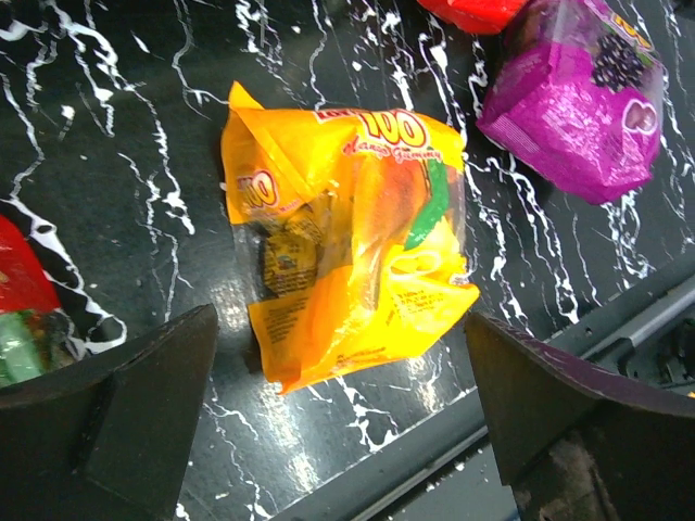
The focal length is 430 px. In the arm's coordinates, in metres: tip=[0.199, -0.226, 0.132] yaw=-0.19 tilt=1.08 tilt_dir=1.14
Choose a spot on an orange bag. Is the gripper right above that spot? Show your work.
Orange bag: pixel (348, 244)
Spot straight below the gripper: (280, 322)
Error right in the image ~ 0.019 m
Error up in the image ~ 0.036 m
Image right, in the arm's axes = (cos(yaw), sin(yaw)) = (cos(-0.19), sin(-0.19)) = (0.982, -0.189)
Image up, in the arm's axes = (-sin(yaw), cos(yaw)) = (0.189, 0.982)
Move = error right * image right + error up * image up = 0.019 * (0.982, -0.189) + 0.036 * (0.189, 0.982) = (0.025, 0.032) m
Goal = tip + move = (0.199, -0.226) + (0.025, 0.032) = (0.224, -0.194) m
Length of the move = sqrt(0.025**2 + 0.032**2) = 0.041 m
Lined up (within 0.02 m)? 0.041 >= 0.02, so no
